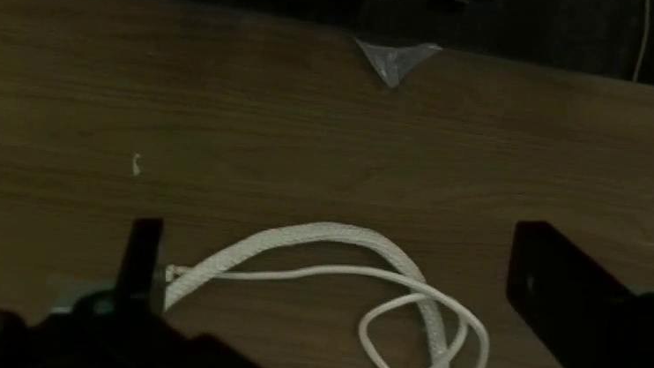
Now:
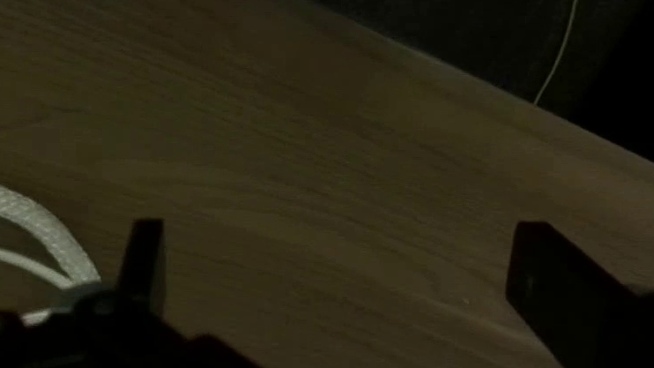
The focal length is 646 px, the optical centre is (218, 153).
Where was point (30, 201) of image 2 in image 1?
[370, 231]
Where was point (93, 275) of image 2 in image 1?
[417, 271]
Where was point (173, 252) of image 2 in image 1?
[463, 245]
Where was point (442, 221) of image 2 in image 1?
[639, 184]
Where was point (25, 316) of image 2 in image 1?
[378, 308]
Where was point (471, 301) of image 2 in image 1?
out of view
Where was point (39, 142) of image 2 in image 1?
[369, 192]
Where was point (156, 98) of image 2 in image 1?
[436, 147]
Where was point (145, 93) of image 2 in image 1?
[429, 145]
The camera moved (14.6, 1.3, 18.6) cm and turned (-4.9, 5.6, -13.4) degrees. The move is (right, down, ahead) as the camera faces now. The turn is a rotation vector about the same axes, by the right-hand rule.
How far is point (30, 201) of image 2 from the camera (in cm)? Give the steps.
In image 1: (370, 231)
Lens distortion: small
Corrected for the turn = (370, 231) rotated by (4.9, -5.6, 13.4) degrees = (289, 200)
Parallax in x = 289 − 30 = 259 px
Pixels from centre = 289 − 218 = 71 px
Depth = (focal length × move right − pixels from centre × move ahead) / parallax = (646 × 14.6 − 71 × 18.6) / 259 = (9431.6 − 1320.6) / 259 = 8111 / 259 = 31.3 cm
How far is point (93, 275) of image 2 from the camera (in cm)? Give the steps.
In image 1: (417, 271)
Lens distortion: small
Corrected for the turn = (417, 271) rotated by (4.9, -5.6, 13.4) degrees = (323, 247)
Parallax in x = 323 − 93 = 230 px
Pixels from centre = 323 − 218 = 105 px
Depth = (focal length × move right − pixels from centre × move ahead) / parallax = (646 × 14.6 − 105 × 18.6) / 230 = (9431.6 − 1953) / 230 = 7478.6 / 230 = 32.5 cm
